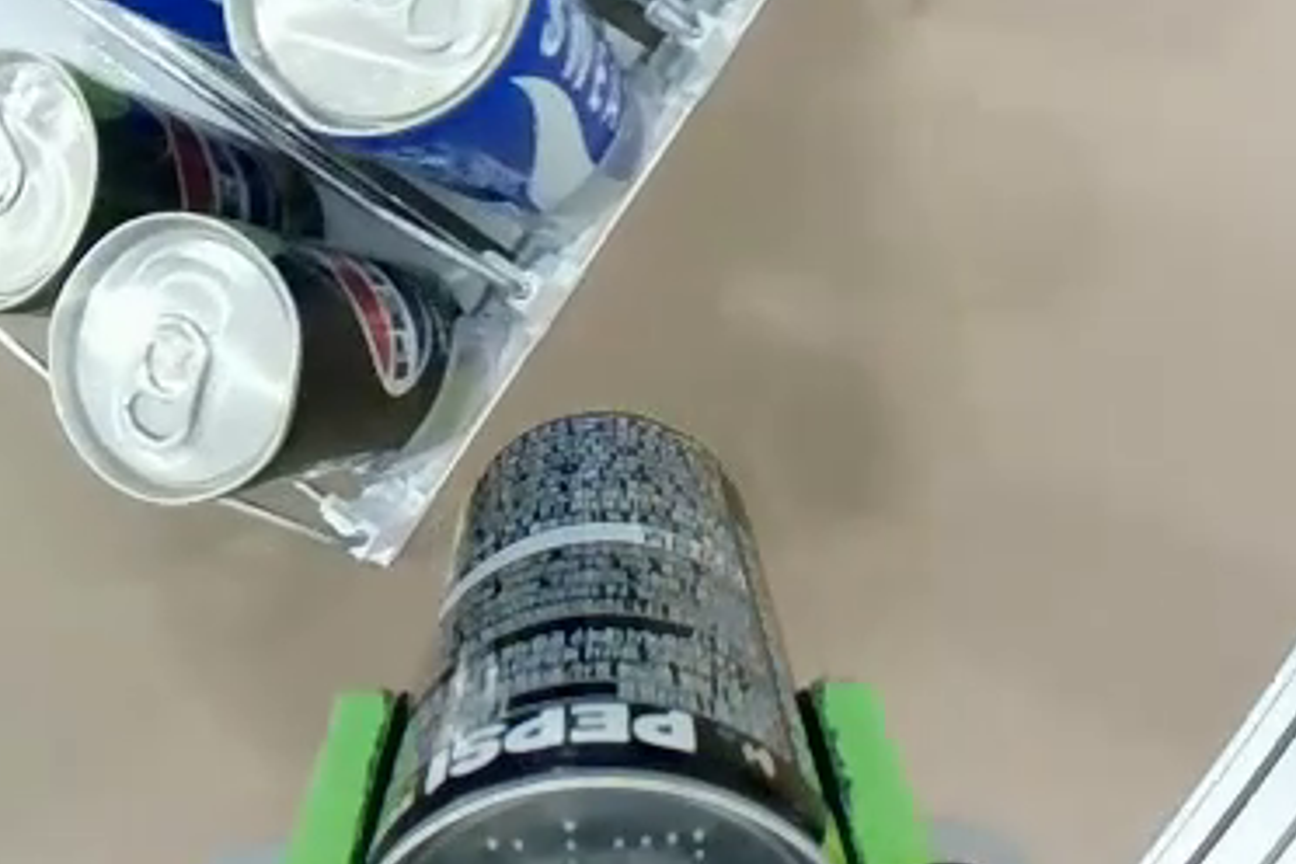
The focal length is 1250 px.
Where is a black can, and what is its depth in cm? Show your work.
Pixel: (224, 357)
Edges: (208, 498), (277, 242)
Apparent span = √((277 - 208)² + (498 - 242)²) = 265 px
Physical span ≈ 4.7 cm
Distance from the camera = focal length · physical span / apparent span = 1250 · 4.7 / 265 = 22.2 cm
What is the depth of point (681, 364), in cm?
32.8
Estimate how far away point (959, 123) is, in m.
0.316
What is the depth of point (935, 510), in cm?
31.8
